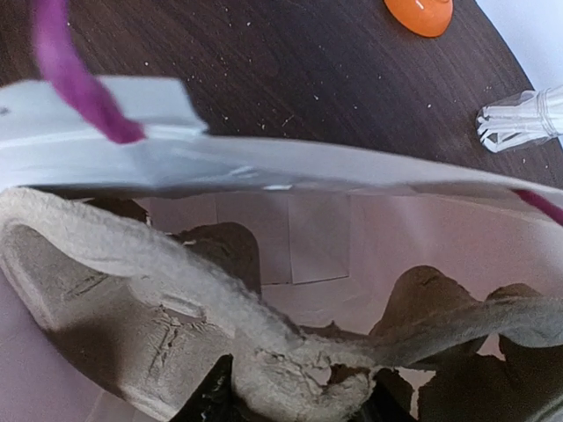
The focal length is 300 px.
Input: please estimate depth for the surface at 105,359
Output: 95 mm
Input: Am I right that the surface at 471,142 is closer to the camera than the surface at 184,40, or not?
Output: No
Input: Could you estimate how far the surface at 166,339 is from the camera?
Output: 106 mm
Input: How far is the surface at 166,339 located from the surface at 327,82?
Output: 308 mm
